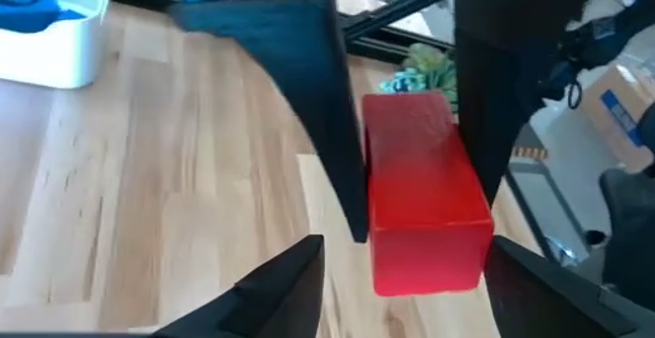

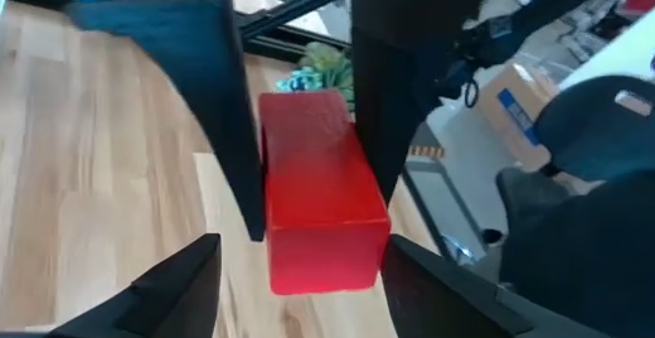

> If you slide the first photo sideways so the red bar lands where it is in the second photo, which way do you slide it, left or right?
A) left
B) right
A) left
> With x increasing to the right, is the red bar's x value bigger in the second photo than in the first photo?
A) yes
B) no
B) no
